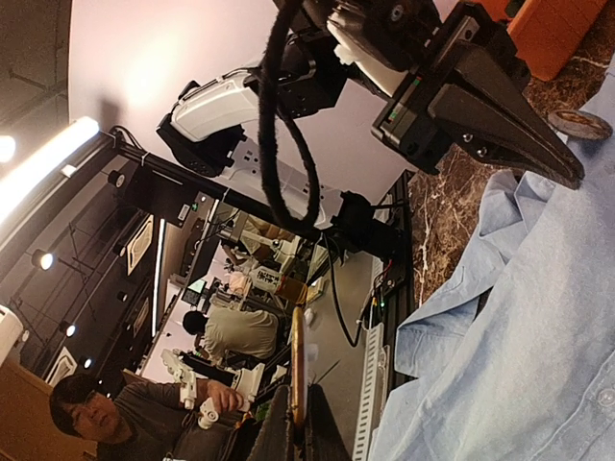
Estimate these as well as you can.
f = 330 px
closest to lens, point 454,157 or point 520,132:
point 520,132
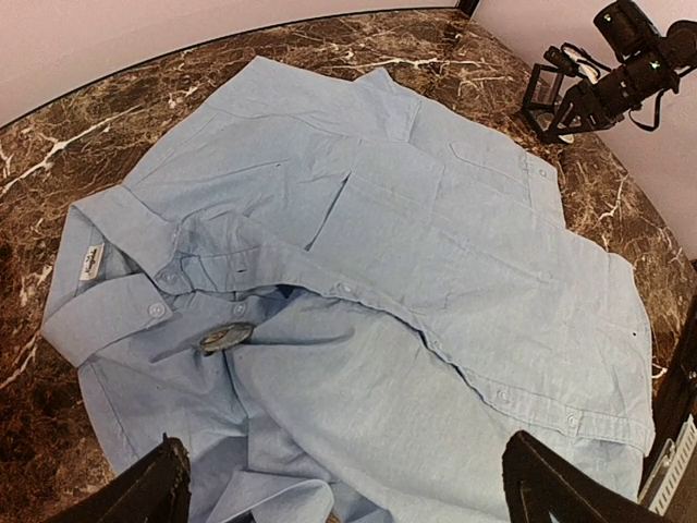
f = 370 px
closest to lens, point 31,365 or point 602,25:
point 31,365
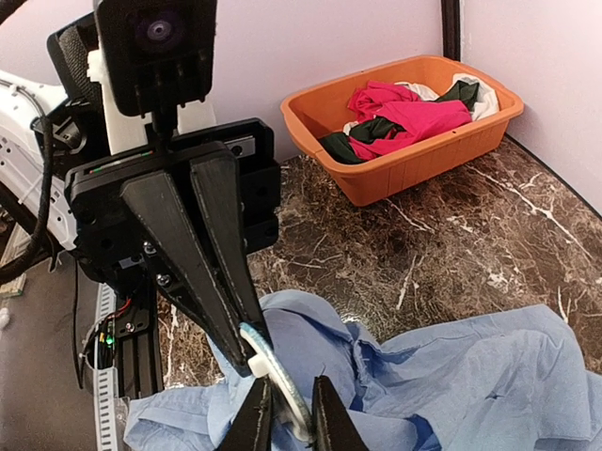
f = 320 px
closest to lens, point 176,400 or point 38,343:
point 176,400
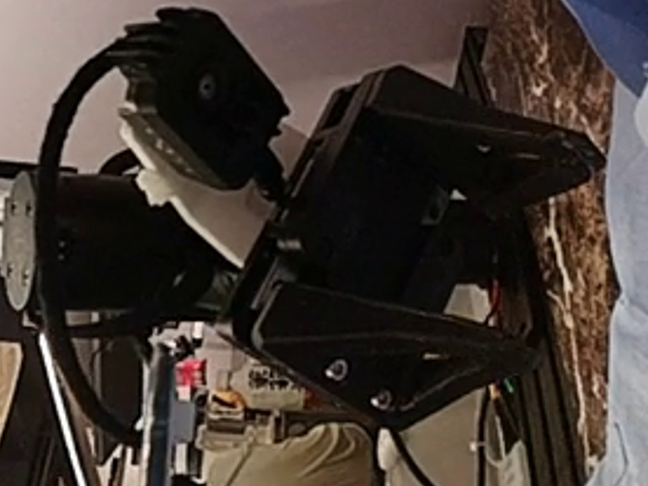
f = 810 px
closest to lens, point 5,191 or point 142,135:
point 142,135
